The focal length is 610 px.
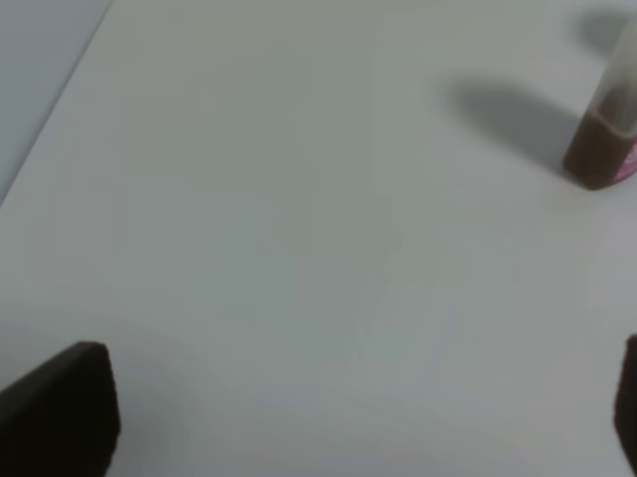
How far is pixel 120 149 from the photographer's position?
1.525 ft

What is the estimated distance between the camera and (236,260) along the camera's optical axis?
15.65 inches

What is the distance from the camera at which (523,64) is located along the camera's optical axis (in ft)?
1.723

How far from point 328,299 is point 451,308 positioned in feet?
0.245

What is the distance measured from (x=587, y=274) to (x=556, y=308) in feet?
0.116

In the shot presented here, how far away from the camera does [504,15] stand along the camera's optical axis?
1.876ft

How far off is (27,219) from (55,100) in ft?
0.398

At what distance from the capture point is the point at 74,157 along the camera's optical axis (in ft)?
1.508

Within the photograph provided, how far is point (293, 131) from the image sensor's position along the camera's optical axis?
0.475 meters

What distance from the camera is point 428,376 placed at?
1.134ft

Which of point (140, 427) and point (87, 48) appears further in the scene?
point (87, 48)

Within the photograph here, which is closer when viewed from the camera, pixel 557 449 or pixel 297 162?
pixel 557 449

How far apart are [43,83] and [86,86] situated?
42mm

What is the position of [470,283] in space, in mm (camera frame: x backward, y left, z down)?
(-384, -95, 28)

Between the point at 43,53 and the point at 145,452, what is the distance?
1.036 ft

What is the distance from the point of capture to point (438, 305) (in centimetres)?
37.5

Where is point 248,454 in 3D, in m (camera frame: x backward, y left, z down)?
(-0.320, 0.036, 0.111)

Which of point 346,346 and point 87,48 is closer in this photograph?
point 346,346

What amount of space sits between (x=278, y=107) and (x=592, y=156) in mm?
235

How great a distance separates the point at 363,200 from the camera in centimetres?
43.0

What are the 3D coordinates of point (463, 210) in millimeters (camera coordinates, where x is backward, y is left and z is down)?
(-423, -100, -19)
